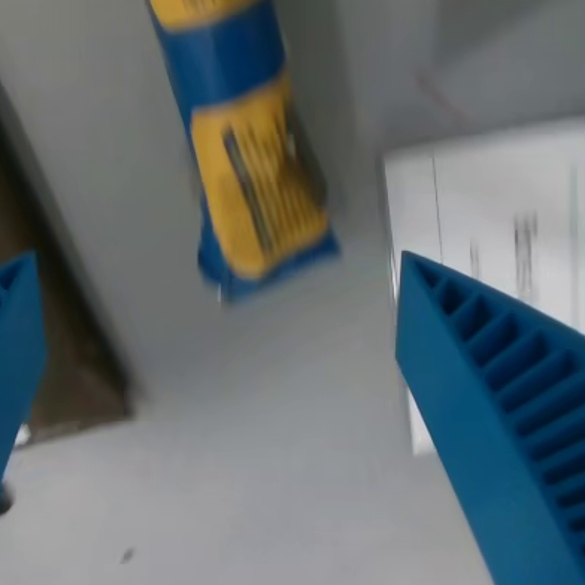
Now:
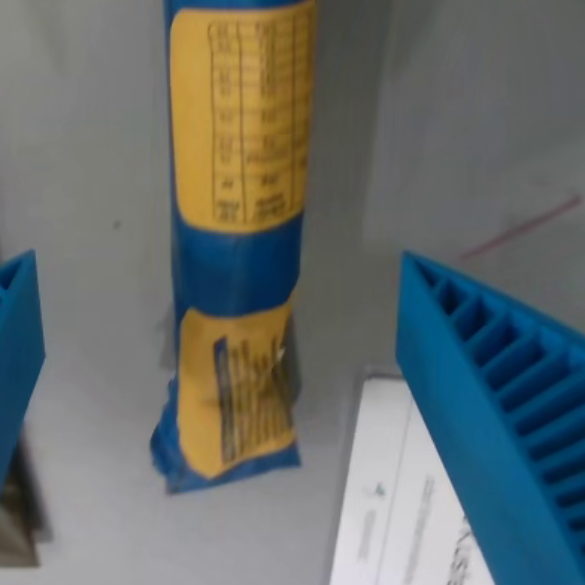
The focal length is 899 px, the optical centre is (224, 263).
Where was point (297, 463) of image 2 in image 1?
[339, 252]
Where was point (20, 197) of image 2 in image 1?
[23, 66]
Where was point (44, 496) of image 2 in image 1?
[125, 352]
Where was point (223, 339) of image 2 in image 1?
[227, 128]
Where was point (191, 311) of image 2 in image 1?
[194, 111]
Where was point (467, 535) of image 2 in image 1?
[528, 291]
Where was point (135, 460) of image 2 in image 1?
[196, 296]
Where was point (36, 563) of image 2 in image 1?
[130, 414]
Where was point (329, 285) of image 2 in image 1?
[325, 74]
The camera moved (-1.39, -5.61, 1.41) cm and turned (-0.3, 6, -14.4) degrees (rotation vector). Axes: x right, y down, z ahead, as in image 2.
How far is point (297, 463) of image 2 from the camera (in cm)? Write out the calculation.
Same point in image 1: (339, 252)
Lens distortion: small
With the camera's turn undone = (339, 252) rotated by (0.3, -6, 14.4) degrees = (245, 264)
Parallax in y = 264 - 463 = -199 px
Pixels from centre = 264 - 263 = 1 px
Depth = (focal length * move down - pixels from centre * move ahead) / parallax = (899 * (-5.61) - 1 * 1.41) / (-199) = (-5043.39 - 1.41) / (-199) = -5044.8 / (-199) = 25.4 cm
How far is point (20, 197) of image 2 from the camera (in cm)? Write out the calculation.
Same point in image 1: (23, 66)
Lens distortion: small
With the camera's turn undone = (23, 66) rotated by (0.3, -6, 14.4) degrees = (-20, -1)
Parallax in y = -1 - 197 = -198 px
Pixels from centre = -1 - 263 = -264 px
Depth = (focal length * move down - pixels from centre * move ahead) / parallax = (899 * (-5.61) - (-264) * 1.41) / (-198) = (-5043.39 - (-372.24)) / (-198) = -4671.15 / (-198) = 23.6 cm
